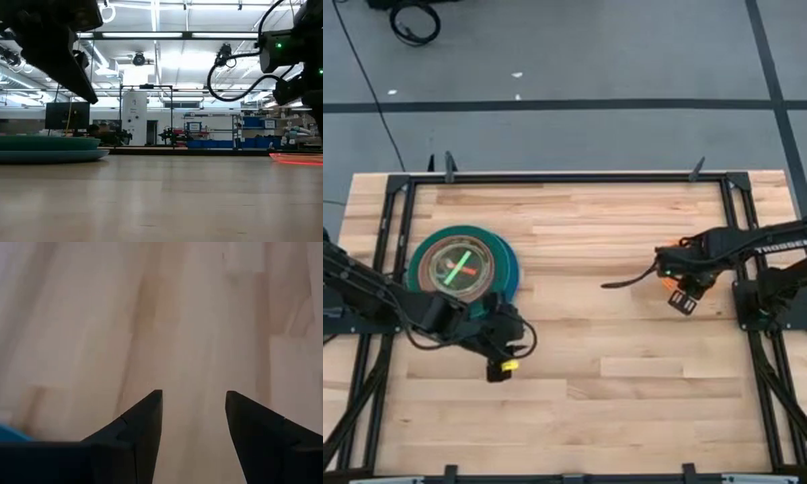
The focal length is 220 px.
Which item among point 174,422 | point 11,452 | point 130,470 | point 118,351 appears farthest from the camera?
point 118,351

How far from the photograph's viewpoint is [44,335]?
0.235m

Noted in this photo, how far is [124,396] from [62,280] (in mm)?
157

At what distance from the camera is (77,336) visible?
23.2cm

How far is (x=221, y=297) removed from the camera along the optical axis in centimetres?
23.3

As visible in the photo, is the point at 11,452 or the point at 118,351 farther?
the point at 118,351

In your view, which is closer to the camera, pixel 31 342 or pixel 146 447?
pixel 146 447

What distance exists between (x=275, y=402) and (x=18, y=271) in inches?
12.47

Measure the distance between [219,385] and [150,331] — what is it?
0.289 feet

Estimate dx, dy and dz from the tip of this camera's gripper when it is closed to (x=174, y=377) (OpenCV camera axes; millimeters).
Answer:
(-6, -6, 100)

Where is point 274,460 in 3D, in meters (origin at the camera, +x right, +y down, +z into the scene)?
(0.034, 0.029, 0.062)

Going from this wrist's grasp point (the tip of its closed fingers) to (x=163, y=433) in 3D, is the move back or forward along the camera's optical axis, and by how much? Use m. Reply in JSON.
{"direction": "forward", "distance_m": 0.084}

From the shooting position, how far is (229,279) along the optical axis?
0.240 m

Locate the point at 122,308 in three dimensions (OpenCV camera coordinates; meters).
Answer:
(-0.041, -0.058, 0.239)

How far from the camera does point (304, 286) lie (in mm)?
229

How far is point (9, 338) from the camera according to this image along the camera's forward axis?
0.779 feet

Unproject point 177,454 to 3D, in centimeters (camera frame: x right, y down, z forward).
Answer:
(1.4, 7.8, 18.6)

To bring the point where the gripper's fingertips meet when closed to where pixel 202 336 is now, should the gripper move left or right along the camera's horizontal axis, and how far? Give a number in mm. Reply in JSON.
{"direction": "right", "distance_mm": 24}

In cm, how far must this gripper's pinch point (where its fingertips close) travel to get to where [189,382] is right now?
9.8

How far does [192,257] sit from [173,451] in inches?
8.44

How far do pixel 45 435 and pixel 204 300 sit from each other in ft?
0.662

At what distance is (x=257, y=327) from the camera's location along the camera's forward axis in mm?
218

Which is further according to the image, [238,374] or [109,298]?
[109,298]

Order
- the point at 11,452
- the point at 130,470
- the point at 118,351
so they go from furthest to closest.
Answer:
the point at 118,351 → the point at 130,470 → the point at 11,452

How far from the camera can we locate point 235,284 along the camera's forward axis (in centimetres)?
23.7

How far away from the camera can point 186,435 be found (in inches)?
7.49
